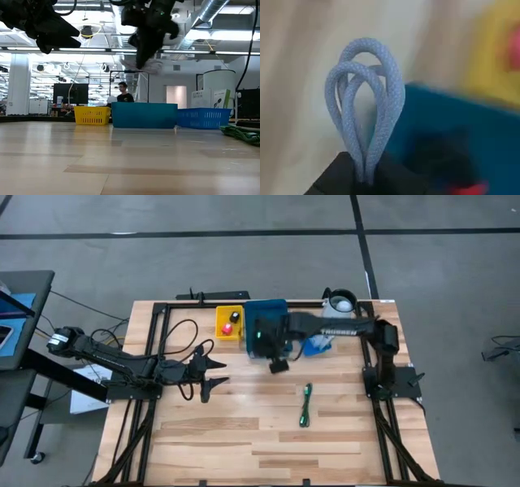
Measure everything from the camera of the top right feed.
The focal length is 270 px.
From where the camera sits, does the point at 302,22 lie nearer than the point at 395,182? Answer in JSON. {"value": false}
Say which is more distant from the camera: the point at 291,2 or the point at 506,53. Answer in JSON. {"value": "point at 506,53"}
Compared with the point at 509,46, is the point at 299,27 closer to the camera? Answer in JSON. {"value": true}
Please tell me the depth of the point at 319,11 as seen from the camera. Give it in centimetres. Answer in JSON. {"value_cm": 25.2}
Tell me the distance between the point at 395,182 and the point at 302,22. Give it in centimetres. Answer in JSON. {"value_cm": 21.0}
